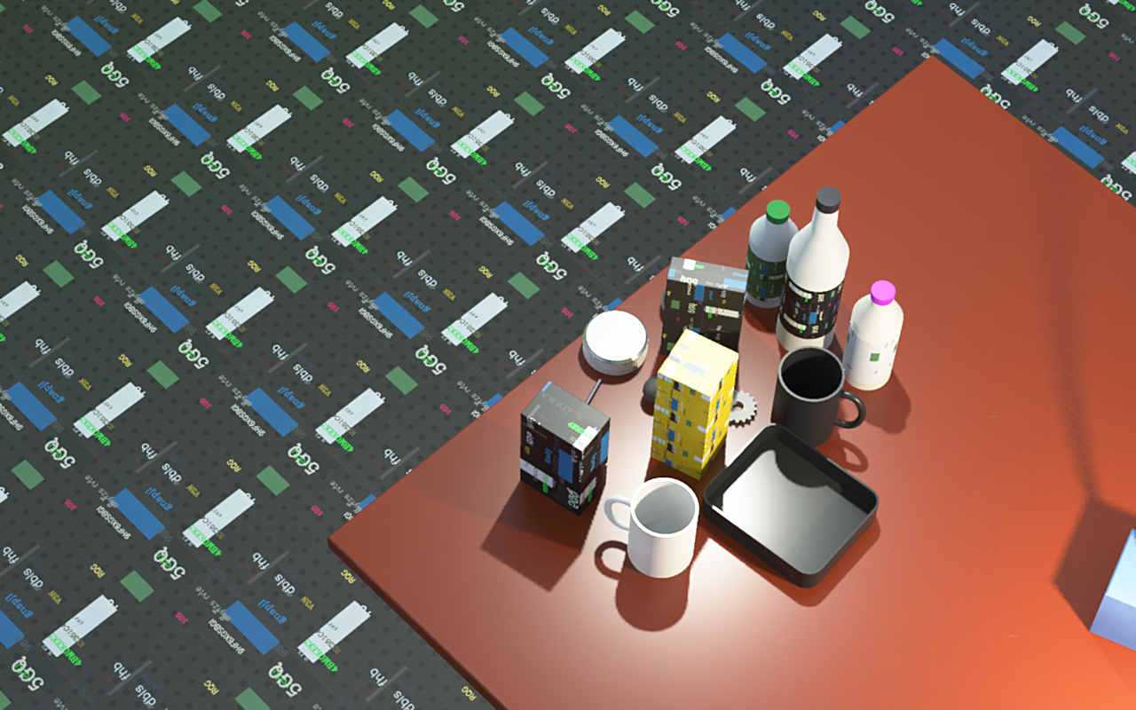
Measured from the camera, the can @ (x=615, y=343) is 3.31m away.
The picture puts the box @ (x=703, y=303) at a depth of 3.22m.
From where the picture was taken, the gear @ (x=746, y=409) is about 3.28m away.
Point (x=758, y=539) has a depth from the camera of 3.15m.
